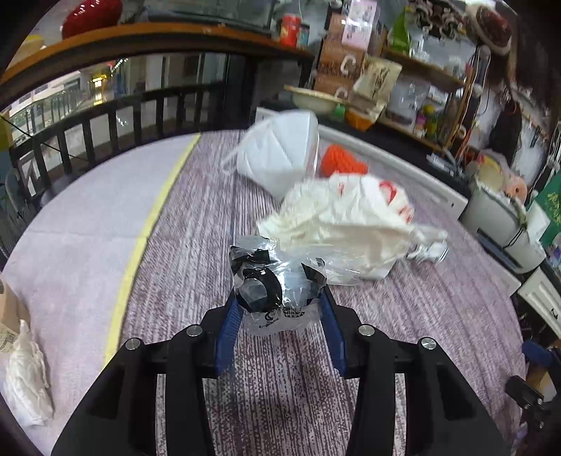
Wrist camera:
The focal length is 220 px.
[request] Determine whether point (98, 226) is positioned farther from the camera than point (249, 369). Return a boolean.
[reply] true
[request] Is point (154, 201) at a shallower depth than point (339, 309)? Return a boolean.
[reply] false
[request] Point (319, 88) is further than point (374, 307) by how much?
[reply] 59.7 cm
